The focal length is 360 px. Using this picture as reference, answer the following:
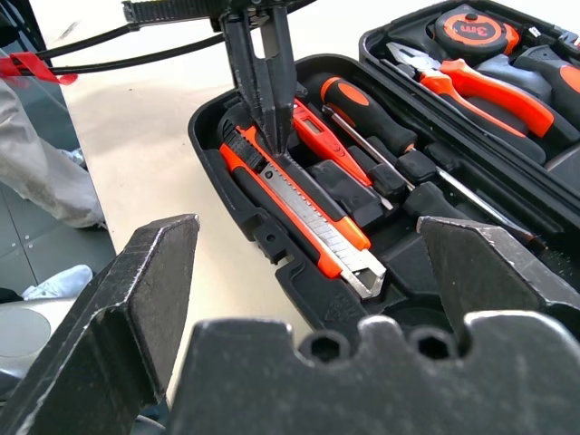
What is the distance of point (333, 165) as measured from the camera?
0.205 metres

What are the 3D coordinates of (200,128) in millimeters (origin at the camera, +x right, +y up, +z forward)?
(-55, 57, 233)

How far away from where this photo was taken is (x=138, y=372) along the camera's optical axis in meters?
0.065

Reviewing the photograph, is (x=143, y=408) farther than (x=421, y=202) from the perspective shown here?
No

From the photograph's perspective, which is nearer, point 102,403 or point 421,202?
point 102,403

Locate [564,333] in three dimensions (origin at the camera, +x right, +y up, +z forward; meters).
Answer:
(0.040, -0.017, 0.051)

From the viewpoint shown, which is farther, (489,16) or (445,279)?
(489,16)

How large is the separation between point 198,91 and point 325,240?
0.183 metres

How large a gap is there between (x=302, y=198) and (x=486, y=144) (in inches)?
4.26

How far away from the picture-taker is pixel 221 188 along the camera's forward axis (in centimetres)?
20.1

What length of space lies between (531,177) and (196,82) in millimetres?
247

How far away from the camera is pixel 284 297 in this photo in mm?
191

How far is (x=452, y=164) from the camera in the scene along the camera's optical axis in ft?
0.660

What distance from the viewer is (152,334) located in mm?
67

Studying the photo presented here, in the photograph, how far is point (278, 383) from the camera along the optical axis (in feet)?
0.147

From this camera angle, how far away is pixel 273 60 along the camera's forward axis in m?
0.187

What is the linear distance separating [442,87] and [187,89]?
0.634 ft

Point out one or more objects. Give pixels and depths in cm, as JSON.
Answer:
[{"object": "orange-and-black utility knife", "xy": [304, 206], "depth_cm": 19.0}, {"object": "pliers", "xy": [470, 81], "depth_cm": 23.7}]
